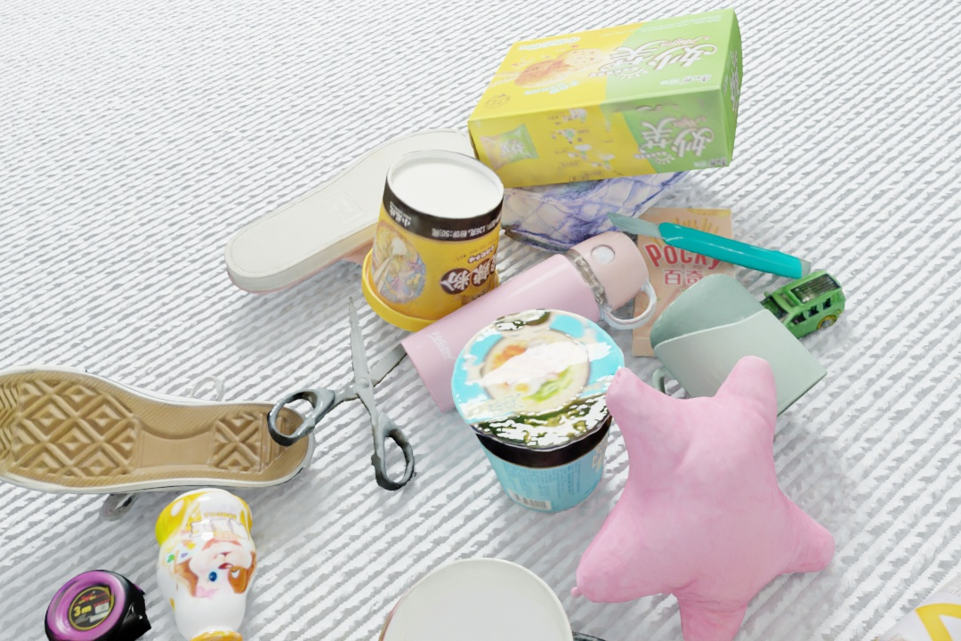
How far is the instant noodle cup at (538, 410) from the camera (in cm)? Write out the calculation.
Edge pixels: (539, 309), (539, 511)
True size parallel to the image plane ≈ 14.0 cm
Apparent size = 511 - 309 = 202 px
Focal length ≈ 820 px
Distance = focal length * true size / apparent size = 820 * 14.0 / 202 = 56.8 cm
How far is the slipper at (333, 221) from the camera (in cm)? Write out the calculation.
Edge pixels: (232, 282), (470, 140)
True size parallel to the image plane ≈ 26.1 cm
Apparent size = sqrt((470 - 232)^2 + (282 - 140)^2) = 277 px
Distance = focal length * true size / apparent size = 820 * 26.1 / 277 = 77.3 cm
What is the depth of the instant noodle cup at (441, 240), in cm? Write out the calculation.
Edge pixels: (421, 150), (421, 329)
True size parallel to the image plane ≈ 14.8 cm
Apparent size = 329 - 150 = 179 px
Distance = focal length * true size / apparent size = 820 * 14.8 / 179 = 67.8 cm
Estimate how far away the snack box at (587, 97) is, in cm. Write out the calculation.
Edge pixels: (469, 116), (740, 85)
True size parallel to the image plane ≈ 23.3 cm
Apparent size = sqrt((740 - 469)^2 + (116 - 85)^2) = 273 px
Distance = focal length * true size / apparent size = 820 * 23.3 / 273 = 70.0 cm
